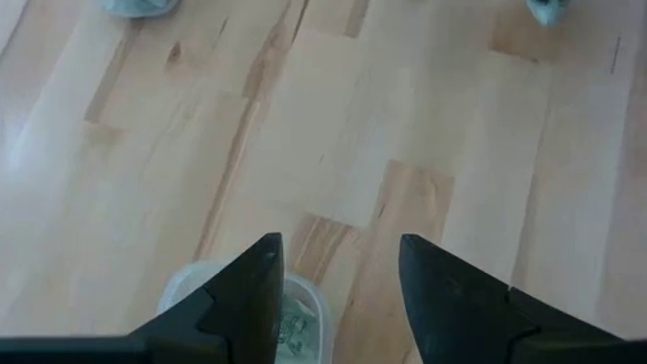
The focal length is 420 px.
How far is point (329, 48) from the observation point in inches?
11.50

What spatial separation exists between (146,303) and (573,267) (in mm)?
256

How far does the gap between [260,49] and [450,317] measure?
259mm

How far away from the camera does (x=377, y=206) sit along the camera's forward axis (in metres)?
0.261

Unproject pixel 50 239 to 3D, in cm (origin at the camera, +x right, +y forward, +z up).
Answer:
(-18.5, 27.1, -3.8)

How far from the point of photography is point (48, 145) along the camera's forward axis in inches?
11.39

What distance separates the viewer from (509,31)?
0.935 feet

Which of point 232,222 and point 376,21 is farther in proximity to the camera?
point 376,21

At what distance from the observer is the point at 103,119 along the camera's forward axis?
11.46 inches

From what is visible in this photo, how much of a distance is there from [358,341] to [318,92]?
16.1cm

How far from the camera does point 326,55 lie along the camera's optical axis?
291mm

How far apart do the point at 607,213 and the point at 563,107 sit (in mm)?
70

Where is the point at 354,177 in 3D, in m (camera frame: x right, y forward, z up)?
(0.019, 0.267, 0.003)

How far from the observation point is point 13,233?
0.274 m

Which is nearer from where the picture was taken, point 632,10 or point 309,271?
point 309,271

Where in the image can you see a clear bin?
(299,332)

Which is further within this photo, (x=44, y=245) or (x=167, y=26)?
(x=167, y=26)

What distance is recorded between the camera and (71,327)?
10.03 inches
